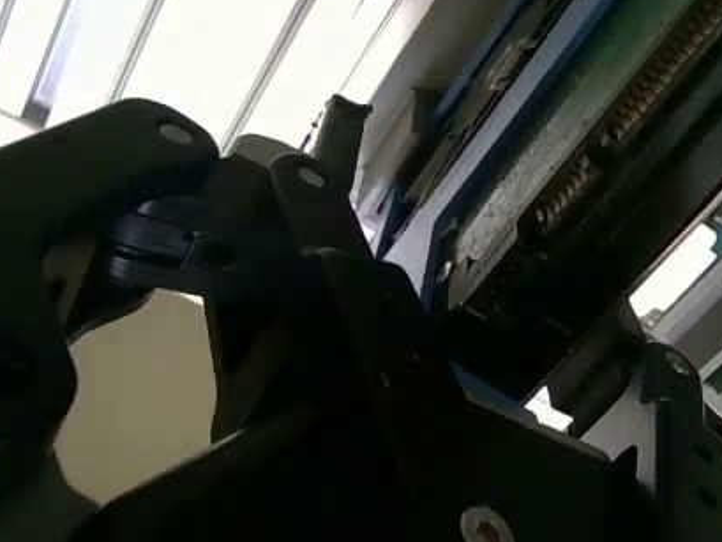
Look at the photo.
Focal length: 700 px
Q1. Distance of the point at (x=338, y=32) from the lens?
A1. It's about 22.0cm away.

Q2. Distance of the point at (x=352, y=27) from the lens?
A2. It's about 21.8cm away.

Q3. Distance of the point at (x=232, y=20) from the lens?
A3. It's about 22.2cm away.

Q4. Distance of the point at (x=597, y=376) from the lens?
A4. It's about 12.3cm away.

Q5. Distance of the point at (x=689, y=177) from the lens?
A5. It's about 9.0cm away.

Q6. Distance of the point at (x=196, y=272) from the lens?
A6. It's about 10.2cm away.

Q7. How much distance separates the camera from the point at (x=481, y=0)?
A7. Approximately 20.7cm.

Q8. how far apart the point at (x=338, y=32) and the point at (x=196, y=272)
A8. Looks like 14.1cm.

